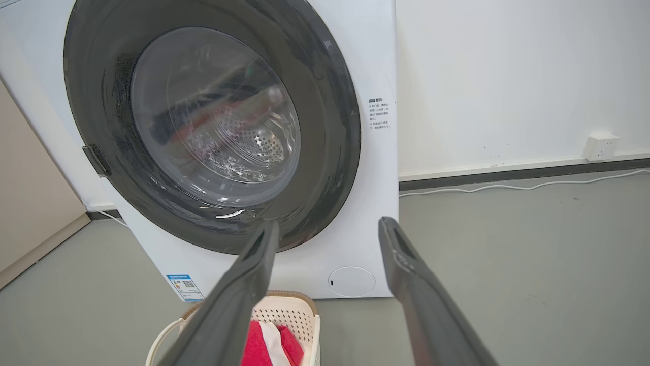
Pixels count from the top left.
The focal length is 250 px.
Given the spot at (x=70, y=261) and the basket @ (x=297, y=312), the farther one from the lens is the spot at (x=70, y=261).
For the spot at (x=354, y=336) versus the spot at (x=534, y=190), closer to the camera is the spot at (x=354, y=336).
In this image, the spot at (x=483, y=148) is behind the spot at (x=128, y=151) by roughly 65.7 cm.
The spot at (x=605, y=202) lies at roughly 94.1 cm from the camera.
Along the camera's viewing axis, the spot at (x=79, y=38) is 37.3 cm out.
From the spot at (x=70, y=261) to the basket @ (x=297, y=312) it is 130.9 cm.
